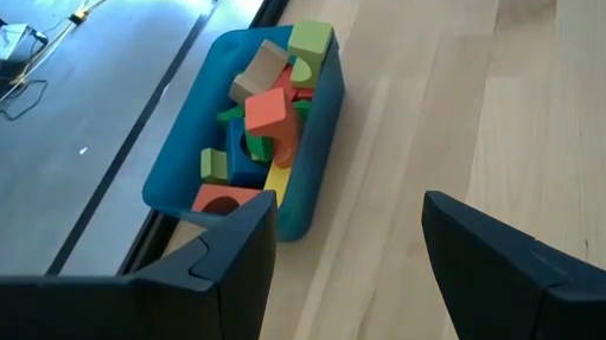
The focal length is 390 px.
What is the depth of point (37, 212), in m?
1.796
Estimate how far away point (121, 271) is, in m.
0.328
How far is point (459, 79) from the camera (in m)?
0.335
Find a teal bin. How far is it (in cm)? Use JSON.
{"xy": [172, 186], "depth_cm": 32.2}
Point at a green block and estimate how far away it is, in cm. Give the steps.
Pixel: (214, 164)
Edges: (214, 149), (214, 183)
Size in pixels = 183 - 149 = 34 px
True size ≈ 3.0 cm
Depth = focal length · true size / size in pixels = 390 · 3.0 / 34 = 34.4 cm
